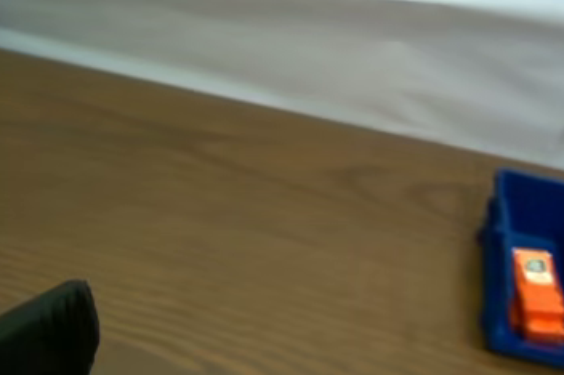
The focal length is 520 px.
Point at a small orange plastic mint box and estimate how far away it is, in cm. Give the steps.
Position in the image: (537, 314)
Edge pixels: (539, 250), (539, 342)
Size in pixels = 342 - 250 = 92 px
True size ~ 8.1 cm
Distance = focal length * true size / size in pixels = 520 * 8.1 / 92 = 45.8 cm
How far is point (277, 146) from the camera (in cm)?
63.2
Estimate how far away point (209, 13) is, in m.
0.633
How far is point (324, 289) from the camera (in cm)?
48.0
